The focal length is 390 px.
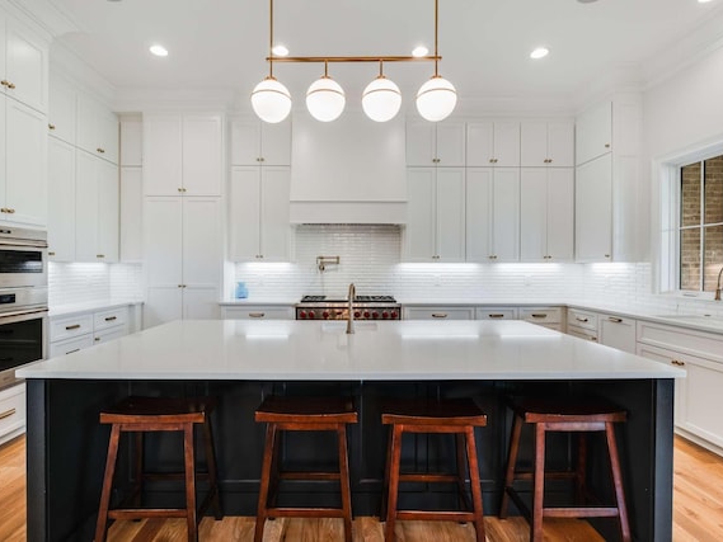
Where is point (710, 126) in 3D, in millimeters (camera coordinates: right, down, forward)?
(2729, -1132, 3062)

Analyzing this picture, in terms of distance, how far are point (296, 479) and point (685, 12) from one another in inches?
158

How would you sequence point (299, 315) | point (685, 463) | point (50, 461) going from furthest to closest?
point (299, 315) > point (685, 463) > point (50, 461)

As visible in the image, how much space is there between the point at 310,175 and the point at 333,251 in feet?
3.09

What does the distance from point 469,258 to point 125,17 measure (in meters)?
3.77

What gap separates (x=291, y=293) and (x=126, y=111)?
104 inches

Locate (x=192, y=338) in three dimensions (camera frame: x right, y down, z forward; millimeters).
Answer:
(-892, 355, 2069)

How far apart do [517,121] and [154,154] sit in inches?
157

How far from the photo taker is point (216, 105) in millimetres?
4154

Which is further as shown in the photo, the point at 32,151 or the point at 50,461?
the point at 32,151

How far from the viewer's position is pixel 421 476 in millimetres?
1773

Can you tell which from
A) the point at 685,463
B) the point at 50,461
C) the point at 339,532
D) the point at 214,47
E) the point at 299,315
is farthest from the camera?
the point at 299,315

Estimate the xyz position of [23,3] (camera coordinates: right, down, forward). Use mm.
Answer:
(-2319, -1841, 2686)

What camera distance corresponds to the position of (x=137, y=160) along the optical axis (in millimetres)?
4289

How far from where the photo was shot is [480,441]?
1.93 m

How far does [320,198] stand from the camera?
4187 mm

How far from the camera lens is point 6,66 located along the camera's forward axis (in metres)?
2.65

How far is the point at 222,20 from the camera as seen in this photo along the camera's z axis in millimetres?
2955

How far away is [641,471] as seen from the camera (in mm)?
1603

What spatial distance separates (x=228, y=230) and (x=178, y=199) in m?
0.59

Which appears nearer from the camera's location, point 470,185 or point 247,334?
point 247,334

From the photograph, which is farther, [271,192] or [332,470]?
[271,192]

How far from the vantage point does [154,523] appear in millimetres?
1940
